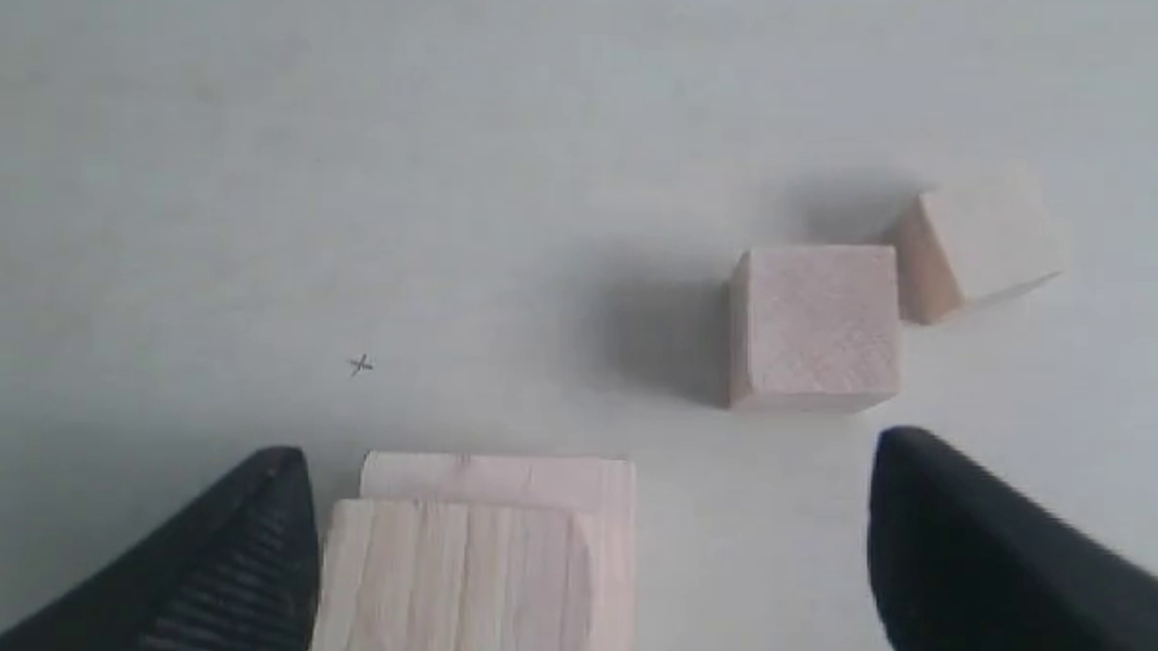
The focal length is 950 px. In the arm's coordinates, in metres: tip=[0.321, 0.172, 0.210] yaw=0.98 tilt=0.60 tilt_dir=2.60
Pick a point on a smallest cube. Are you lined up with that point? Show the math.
Smallest cube: at (979, 241)
Going straight down, the gripper lands at: (587, 493)
Error right in the image ≈ 0.133 m
Error up in the image ≈ 0.086 m
Image right, in the arm's axes = (cos(yaw), sin(yaw)) = (cos(0.98), sin(0.98)) = (0.557, 0.830)
Image up, in the arm's axes = (-sin(yaw), cos(yaw)) = (-0.830, 0.557)
Move = error right × image right + error up × image up = 0.133 × (0.557, 0.830) + 0.086 × (-0.830, 0.557) = (0.003, 0.158) m
New position = tip + move = (0.321, 0.172) + (0.003, 0.158) = (0.324, 0.330) m
Length of the move = √(0.003² + 0.158²) = 0.158 m
Lined up (within 0.02 m)? 0.158 ≥ 0.02, so no
